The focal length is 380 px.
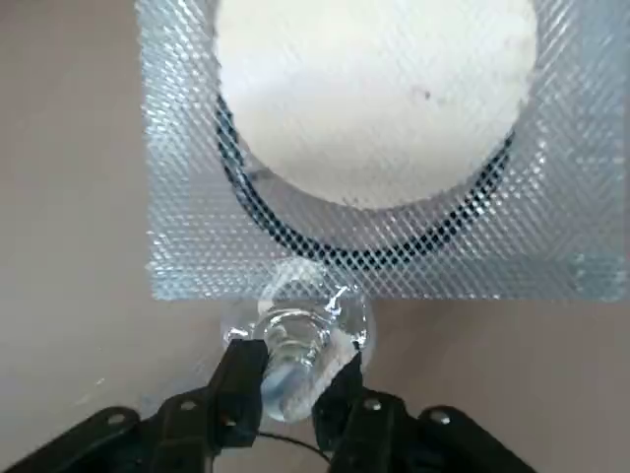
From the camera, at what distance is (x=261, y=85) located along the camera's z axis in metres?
0.100

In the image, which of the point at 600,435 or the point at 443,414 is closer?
the point at 443,414

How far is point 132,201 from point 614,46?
0.239 meters

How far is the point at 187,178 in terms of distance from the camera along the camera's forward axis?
10.5 cm

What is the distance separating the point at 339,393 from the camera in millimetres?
111

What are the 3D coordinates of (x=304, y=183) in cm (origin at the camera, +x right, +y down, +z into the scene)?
(-0.4, -1.5, 10.3)

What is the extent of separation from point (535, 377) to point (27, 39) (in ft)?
1.230

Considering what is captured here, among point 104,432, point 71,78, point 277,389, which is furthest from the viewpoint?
point 71,78

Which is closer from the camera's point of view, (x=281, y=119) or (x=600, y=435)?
(x=281, y=119)

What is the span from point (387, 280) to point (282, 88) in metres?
0.060

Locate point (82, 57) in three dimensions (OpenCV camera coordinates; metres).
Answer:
(-0.141, -0.109, 0.225)

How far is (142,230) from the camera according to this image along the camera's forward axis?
0.239 meters

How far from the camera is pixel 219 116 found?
103 millimetres

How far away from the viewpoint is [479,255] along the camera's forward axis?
0.104m

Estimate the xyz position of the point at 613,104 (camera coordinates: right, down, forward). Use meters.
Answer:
(0.075, -0.034, 0.096)

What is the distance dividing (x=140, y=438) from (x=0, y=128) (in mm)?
239

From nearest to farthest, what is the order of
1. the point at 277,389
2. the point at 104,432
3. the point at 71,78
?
the point at 104,432 < the point at 277,389 < the point at 71,78

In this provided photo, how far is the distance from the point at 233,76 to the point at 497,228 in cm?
8.2

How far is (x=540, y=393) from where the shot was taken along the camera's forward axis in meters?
0.244

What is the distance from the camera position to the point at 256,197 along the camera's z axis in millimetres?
106

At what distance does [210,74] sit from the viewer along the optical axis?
0.102 meters

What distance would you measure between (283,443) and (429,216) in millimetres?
214

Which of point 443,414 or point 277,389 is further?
point 277,389
